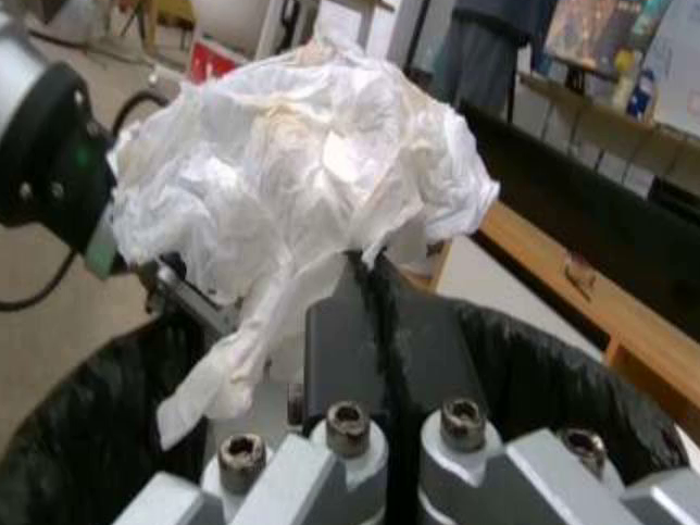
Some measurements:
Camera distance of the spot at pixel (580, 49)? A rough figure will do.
About 2.7 metres.
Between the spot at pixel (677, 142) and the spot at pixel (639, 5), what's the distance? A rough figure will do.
About 0.6 metres.
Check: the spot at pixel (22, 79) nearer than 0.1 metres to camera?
No.
